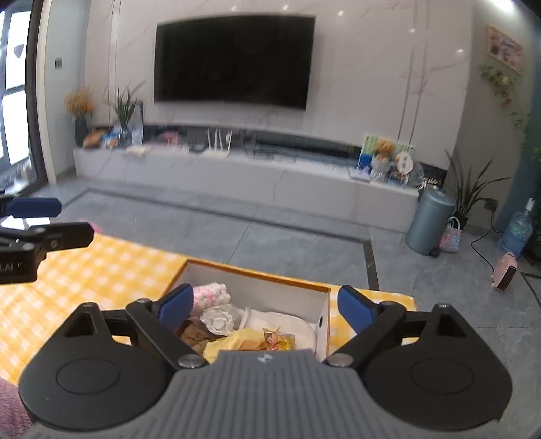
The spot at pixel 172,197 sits 1830 millimetres from the camera.
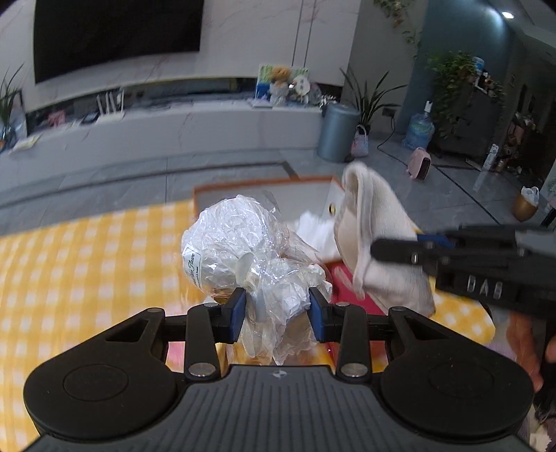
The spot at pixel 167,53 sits 1229 millimetres from the camera.
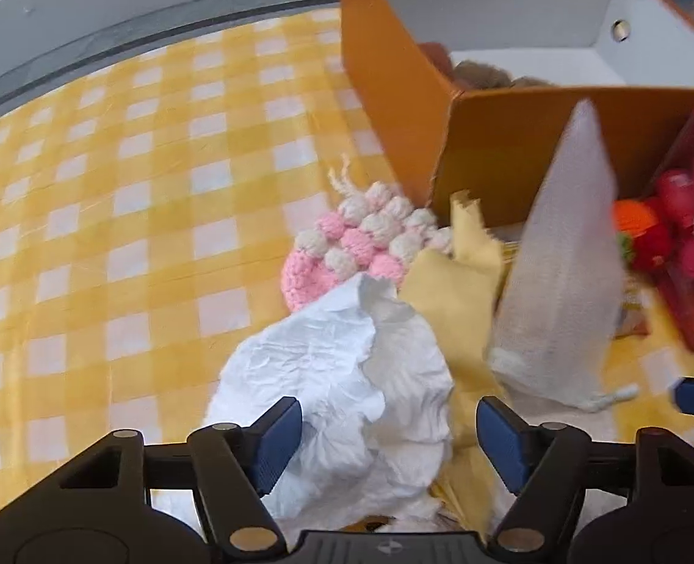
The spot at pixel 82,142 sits 342 millimetres from the camera.
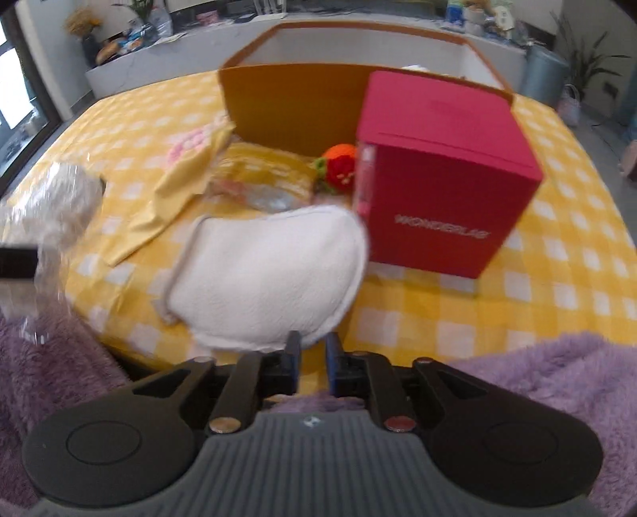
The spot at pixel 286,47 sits 367 millimetres from the camera.
